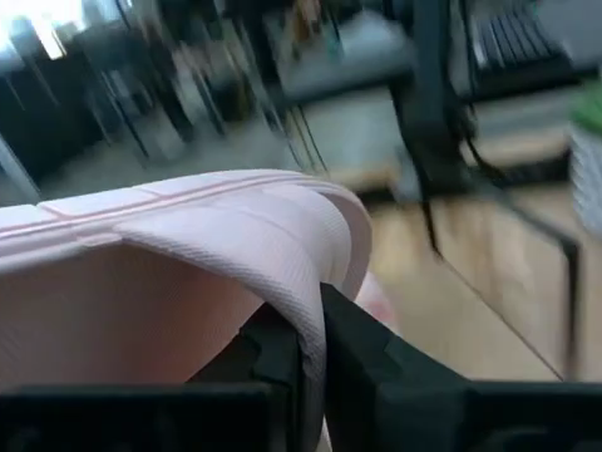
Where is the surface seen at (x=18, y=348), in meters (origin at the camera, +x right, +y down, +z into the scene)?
(-0.069, 0.030, 0.093)

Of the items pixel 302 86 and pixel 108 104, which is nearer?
pixel 302 86

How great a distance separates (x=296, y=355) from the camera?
69mm

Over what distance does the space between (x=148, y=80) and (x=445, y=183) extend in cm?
422.8

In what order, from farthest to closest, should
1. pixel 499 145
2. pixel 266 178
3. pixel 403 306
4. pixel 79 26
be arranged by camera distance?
pixel 79 26 → pixel 499 145 → pixel 403 306 → pixel 266 178

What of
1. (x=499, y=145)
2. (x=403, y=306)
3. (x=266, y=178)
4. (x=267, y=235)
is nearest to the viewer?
(x=267, y=235)

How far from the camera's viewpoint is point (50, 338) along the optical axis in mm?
98

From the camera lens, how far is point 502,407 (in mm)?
37

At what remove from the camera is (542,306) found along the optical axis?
17.52 inches

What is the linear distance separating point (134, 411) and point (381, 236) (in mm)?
623

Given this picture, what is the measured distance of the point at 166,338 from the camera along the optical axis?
0.13 metres

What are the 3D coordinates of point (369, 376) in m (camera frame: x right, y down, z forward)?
(0.010, 0.022, 0.061)

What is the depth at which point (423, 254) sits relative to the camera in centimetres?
57.6

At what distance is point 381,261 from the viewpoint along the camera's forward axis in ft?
1.94

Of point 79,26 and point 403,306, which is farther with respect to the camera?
point 79,26

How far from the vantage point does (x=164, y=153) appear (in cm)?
448.4

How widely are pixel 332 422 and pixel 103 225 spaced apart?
65 millimetres

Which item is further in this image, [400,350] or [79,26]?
[79,26]

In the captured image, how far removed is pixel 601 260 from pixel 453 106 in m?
0.26

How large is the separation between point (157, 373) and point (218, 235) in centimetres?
6.8

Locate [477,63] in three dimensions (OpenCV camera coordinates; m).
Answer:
(0.376, -0.349, 0.905)

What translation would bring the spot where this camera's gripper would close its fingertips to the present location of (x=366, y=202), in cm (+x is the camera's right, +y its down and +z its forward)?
(11.1, -6.0, 60.1)

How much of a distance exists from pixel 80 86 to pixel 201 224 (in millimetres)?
4835

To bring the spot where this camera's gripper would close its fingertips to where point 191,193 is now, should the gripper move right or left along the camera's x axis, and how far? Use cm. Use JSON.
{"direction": "left", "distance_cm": 3.1}

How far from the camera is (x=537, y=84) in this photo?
831mm

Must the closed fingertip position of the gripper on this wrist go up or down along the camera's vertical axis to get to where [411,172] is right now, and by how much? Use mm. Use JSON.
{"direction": "up", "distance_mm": 113}

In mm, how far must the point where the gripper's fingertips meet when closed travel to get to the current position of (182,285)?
41
